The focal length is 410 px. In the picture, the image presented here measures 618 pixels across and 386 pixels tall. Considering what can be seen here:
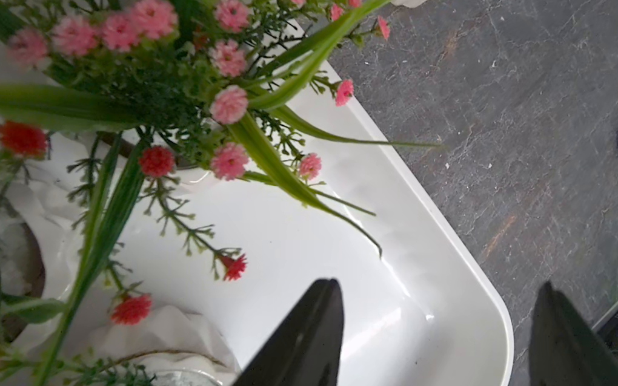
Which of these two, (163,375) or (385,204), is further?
(385,204)

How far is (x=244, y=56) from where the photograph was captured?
13.1 centimetres

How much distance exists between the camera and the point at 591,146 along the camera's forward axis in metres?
0.431

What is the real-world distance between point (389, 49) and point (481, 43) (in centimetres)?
11.0

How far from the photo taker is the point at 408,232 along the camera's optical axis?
0.291 meters

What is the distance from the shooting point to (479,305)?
29.5cm

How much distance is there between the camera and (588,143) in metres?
0.429

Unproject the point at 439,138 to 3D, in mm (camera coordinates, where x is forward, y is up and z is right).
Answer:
(340, 45, 115)

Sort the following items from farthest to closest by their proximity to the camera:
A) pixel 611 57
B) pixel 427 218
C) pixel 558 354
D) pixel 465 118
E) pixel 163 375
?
1. pixel 611 57
2. pixel 465 118
3. pixel 427 218
4. pixel 163 375
5. pixel 558 354

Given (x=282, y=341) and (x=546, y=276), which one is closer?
(x=282, y=341)

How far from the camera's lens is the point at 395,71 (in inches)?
12.80

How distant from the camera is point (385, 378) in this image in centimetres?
30.6

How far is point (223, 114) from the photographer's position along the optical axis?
0.123 meters

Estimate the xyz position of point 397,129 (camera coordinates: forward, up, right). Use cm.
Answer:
(32.3, 4.9, 7.3)

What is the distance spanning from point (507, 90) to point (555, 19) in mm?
126

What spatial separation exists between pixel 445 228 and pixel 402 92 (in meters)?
0.118

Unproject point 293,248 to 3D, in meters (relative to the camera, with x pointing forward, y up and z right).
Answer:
(0.291, -0.036, -0.008)

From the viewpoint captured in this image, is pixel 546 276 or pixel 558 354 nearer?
pixel 558 354

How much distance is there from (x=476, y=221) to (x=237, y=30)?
0.293 meters

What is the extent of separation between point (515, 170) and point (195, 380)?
0.330 m

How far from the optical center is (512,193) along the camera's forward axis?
1.224ft

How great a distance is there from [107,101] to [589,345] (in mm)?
135

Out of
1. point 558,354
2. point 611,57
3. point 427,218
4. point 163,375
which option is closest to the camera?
point 558,354
